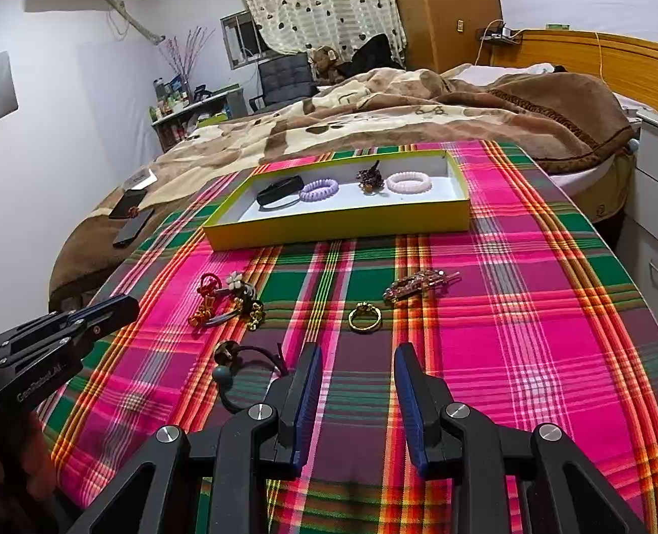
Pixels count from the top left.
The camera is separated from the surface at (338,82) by 2151 millimeters.
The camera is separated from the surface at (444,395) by 84 millimeters.
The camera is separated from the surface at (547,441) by 55 millimeters.
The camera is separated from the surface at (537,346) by 158 millimeters.
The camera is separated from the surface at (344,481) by 128 millimeters.
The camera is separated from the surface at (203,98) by 2233 millimeters.
